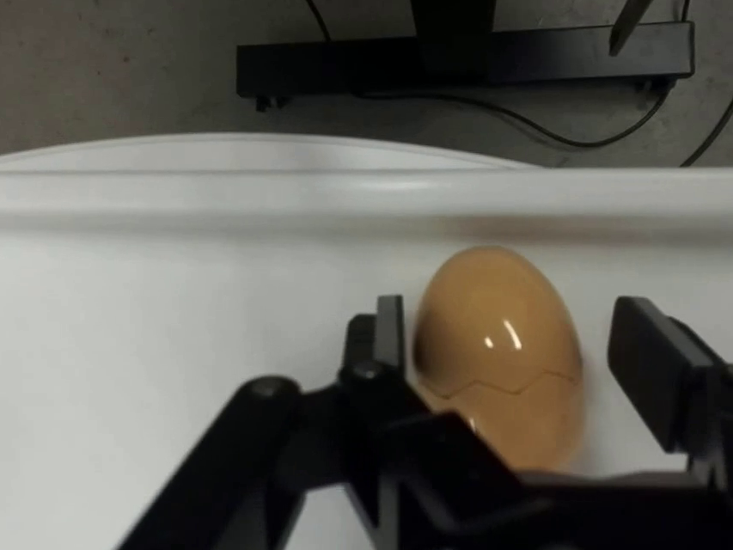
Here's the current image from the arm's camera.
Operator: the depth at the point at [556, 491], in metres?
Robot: Approx. 0.093 metres.
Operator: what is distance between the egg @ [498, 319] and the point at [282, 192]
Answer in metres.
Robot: Approx. 0.076 metres.
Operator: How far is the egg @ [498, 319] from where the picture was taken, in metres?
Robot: Approx. 0.159 metres.
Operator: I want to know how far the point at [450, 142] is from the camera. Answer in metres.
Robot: Approx. 1.008 metres.
